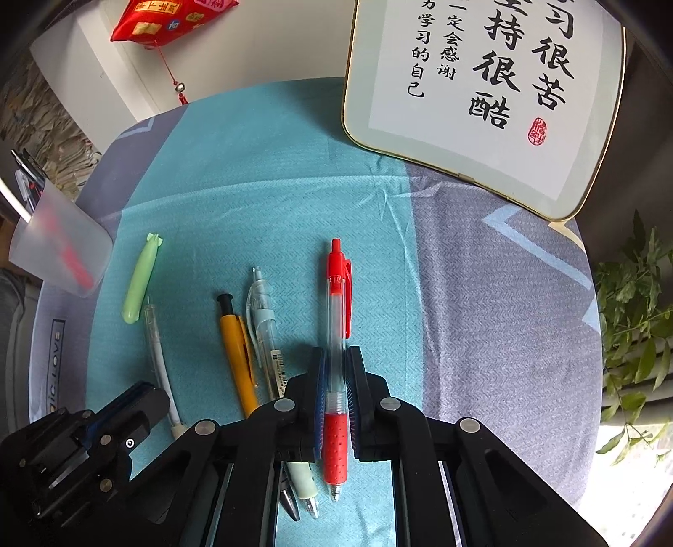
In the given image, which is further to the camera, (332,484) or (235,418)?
(235,418)

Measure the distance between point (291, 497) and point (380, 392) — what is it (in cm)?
8.4

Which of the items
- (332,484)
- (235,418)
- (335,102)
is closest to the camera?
(332,484)

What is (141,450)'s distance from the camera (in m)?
0.113

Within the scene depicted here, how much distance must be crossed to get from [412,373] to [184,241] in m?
0.171

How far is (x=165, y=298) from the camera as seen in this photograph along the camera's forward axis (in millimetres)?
149

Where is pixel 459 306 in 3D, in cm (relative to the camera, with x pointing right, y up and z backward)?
(6.9, -1.0, -13.2)

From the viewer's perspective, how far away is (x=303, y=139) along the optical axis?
0.609 feet

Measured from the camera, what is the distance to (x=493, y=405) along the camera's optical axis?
111 mm

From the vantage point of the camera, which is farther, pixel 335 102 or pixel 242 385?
pixel 335 102

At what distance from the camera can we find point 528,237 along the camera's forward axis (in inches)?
5.59

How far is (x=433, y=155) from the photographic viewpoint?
15.6 centimetres

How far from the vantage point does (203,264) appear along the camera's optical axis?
0.154m

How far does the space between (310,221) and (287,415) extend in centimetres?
11.7

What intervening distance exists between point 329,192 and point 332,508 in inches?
7.44

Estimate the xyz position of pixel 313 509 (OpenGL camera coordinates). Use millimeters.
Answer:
(-11, -117, -100)

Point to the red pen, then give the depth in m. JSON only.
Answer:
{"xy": [337, 320], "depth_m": 0.129}

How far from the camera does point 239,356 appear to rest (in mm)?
127
